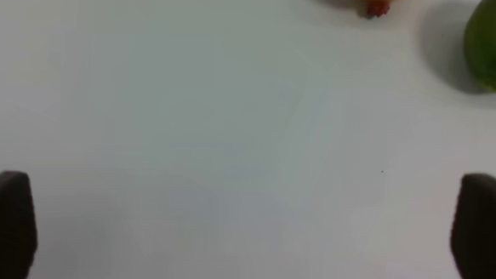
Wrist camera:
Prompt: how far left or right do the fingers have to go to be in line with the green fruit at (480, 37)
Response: 17.2 centimetres to the right.

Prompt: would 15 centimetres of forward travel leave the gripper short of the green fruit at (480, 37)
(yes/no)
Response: Yes.

